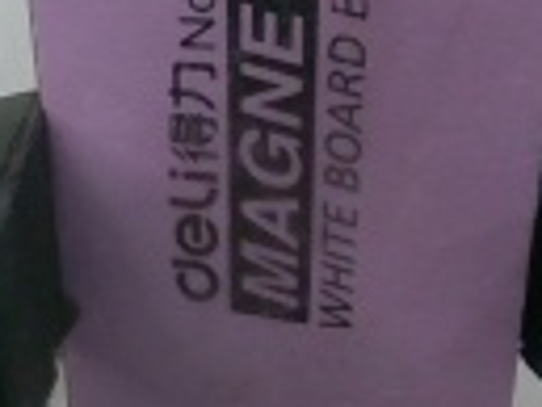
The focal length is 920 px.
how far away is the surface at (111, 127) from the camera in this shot The surface at (111, 127) sits about 10.0 cm away.
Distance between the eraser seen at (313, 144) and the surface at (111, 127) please It comes to 2.2 cm.
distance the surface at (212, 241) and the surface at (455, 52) Estimated: 3.3 cm.
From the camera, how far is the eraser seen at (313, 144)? The eraser seen at (313, 144) sits about 9.6 cm away.
